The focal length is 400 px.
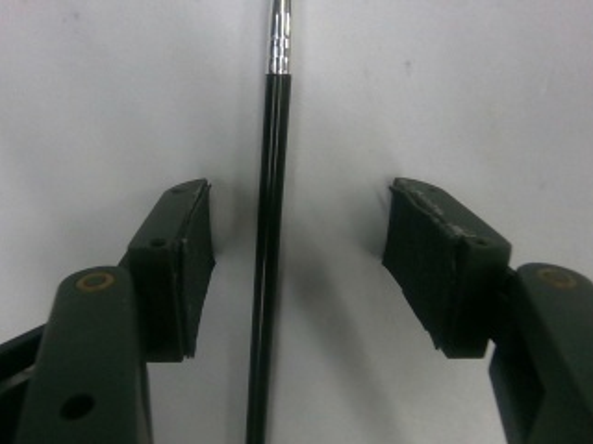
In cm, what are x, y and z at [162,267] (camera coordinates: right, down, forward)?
(-2.1, 0.7, 6.2)

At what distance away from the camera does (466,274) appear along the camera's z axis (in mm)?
65

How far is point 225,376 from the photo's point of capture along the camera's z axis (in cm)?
11.3

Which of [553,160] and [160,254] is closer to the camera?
[160,254]

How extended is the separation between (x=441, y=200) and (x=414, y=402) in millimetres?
67

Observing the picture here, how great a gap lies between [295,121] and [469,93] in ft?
0.139

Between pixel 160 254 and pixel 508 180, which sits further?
pixel 508 180

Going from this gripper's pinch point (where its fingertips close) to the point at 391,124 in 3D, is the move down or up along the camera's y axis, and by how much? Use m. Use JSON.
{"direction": "up", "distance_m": 0.030}

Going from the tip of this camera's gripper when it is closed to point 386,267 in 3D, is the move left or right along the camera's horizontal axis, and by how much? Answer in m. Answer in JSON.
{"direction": "right", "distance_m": 0.021}

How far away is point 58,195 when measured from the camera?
0.325 ft

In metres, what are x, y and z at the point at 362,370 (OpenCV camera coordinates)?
(0.018, 0.042, 0.114)

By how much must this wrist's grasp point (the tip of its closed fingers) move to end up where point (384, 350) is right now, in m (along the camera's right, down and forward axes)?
(0.022, 0.029, 0.000)

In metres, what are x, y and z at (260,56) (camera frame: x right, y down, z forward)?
(-0.009, -0.039, 0.095)

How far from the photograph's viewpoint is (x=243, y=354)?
0.111 m

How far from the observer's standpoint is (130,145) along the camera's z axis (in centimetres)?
9.7

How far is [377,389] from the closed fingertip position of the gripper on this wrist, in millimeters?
46

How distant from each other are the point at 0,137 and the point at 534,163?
5.24 inches

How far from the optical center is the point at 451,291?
0.221 ft

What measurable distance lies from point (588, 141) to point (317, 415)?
3.99 inches

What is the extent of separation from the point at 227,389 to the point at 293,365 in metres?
0.020

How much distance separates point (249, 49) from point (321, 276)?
60 millimetres

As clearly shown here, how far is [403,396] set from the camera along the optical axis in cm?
11.7

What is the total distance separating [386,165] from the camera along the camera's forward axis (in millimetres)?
102

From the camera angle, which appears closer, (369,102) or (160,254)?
(160,254)

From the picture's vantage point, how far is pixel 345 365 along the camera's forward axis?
0.114 meters
